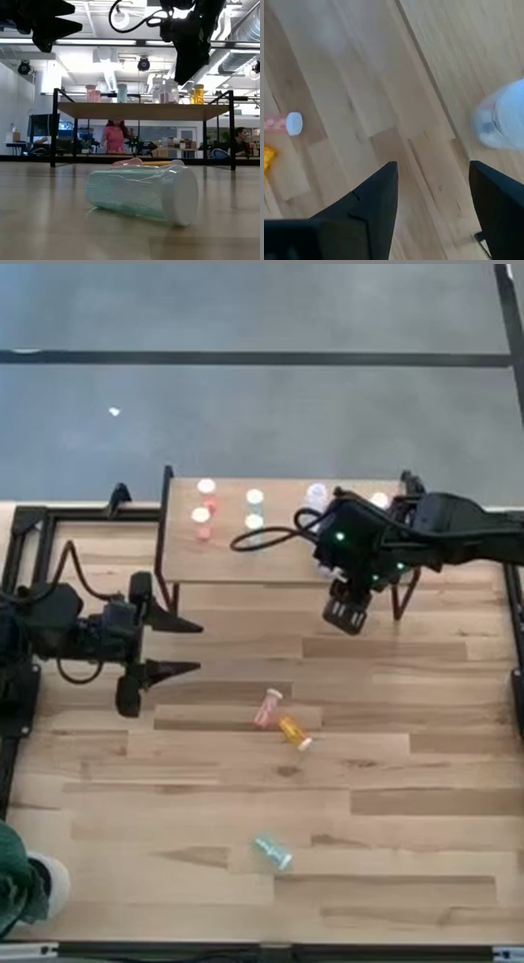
The camera sees the pink bottle located at column 270, row 123 at a depth of 0.28 meters.
Measured against the claw, the pink bottle located at column 270, row 123 lies left.
